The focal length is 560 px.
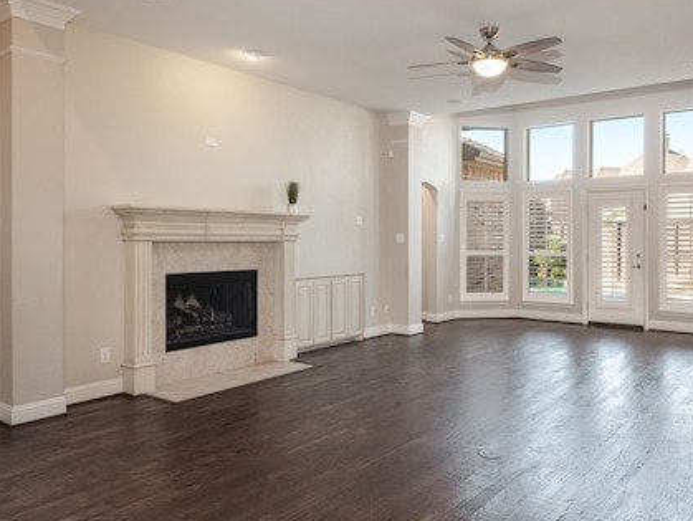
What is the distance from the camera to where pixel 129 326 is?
5.12 metres

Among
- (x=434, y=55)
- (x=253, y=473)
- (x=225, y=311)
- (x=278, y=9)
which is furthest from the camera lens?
(x=225, y=311)

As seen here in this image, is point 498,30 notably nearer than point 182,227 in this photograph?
Yes

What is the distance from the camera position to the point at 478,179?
29.9ft

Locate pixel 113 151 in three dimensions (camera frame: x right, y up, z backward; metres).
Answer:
(-1.97, 0.94, -5.02)

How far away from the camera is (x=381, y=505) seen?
291cm

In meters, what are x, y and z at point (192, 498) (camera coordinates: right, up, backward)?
(-0.79, -1.25, -3.09)

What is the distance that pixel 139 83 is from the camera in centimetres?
518

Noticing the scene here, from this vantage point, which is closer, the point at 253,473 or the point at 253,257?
the point at 253,473

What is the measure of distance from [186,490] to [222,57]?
3.95 metres

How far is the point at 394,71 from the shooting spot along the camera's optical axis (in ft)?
18.7

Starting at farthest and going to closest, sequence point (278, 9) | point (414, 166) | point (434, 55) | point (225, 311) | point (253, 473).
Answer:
point (414, 166) → point (225, 311) → point (434, 55) → point (278, 9) → point (253, 473)

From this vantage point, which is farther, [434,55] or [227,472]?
[434,55]

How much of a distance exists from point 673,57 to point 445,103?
9.07 ft

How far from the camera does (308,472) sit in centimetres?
336

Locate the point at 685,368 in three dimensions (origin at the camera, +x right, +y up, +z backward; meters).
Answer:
(3.53, -1.12, -5.53)

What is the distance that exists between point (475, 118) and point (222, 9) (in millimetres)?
5667

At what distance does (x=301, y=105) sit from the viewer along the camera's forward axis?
6670 mm

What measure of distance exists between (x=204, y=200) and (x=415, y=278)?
334 cm

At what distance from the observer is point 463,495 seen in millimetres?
2966

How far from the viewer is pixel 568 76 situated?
5.56m

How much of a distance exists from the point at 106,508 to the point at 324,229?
4.44 meters

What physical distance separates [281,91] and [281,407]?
3.60m
